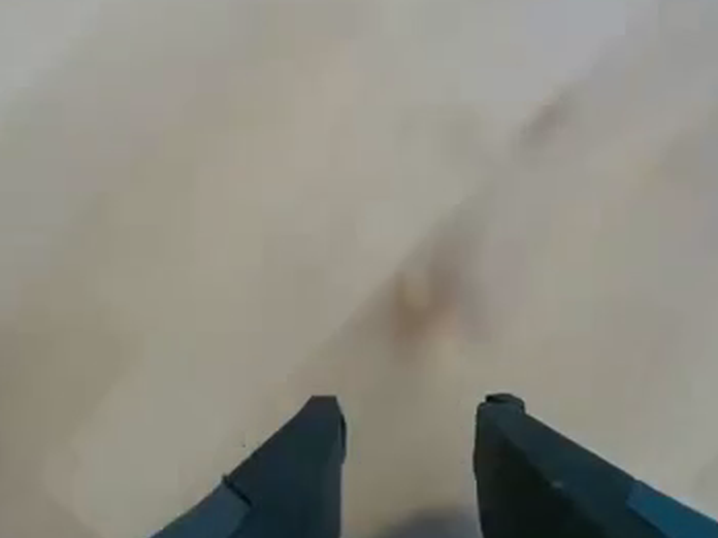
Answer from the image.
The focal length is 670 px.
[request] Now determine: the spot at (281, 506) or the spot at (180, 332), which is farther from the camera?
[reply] The spot at (180, 332)
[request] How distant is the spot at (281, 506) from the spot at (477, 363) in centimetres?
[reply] Around 19 cm
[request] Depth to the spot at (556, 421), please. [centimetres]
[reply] Around 25 cm
